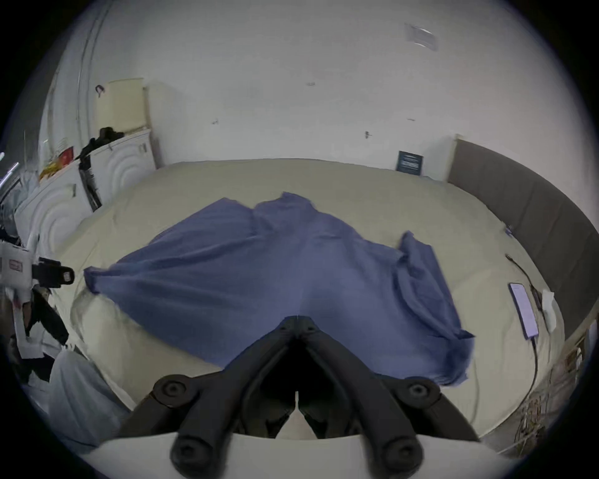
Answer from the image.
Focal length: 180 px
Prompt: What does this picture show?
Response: It shows a black gripper in front of a rumpled blue piece of fabric spread out on a beige-covered bed.

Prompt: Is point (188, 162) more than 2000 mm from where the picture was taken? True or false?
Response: false

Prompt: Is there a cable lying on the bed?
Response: Yes, on the right side.

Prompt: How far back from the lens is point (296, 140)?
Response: 974 mm

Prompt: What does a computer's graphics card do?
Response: It processes and produces the images that are shown on the computer's display.

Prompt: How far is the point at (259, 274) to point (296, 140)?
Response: 962 mm

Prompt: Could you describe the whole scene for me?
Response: A crumpled blue cloth or garment is spread across a bed with a pale beige cover, and a black gripper reaches in from the bottom. A phone and cables lie on the right near a grey padded headboard, while white cabinet-like furniture and assorted clutter stand on the left. A plain pale wall fills the background.

